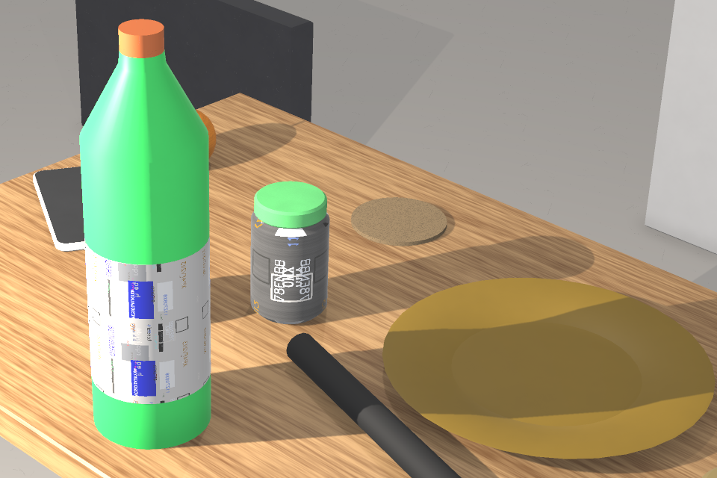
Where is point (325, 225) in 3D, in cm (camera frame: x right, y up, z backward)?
(-2.7, 1.1, -131.8)

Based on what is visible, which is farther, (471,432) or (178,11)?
(178,11)

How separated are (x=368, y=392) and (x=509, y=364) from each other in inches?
5.44

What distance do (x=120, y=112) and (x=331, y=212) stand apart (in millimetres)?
470

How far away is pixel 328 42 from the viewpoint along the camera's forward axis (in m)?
4.05

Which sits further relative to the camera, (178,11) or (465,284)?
(178,11)

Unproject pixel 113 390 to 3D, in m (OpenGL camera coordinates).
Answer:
(-0.177, -0.109, -1.169)

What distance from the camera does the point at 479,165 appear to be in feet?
11.34

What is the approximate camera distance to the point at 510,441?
119.0 centimetres

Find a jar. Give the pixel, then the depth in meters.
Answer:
(289, 252), 1.307 meters

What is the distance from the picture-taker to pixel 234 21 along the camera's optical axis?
3.10 m

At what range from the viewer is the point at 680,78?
120.50 inches

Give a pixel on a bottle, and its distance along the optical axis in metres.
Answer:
[147, 250], 1.107 metres

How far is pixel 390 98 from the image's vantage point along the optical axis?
12.303 feet

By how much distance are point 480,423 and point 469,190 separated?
41.0cm

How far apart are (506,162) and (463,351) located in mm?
2191

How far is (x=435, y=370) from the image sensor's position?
1.28 meters

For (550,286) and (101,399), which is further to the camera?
(550,286)

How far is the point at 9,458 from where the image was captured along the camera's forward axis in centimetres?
248.9
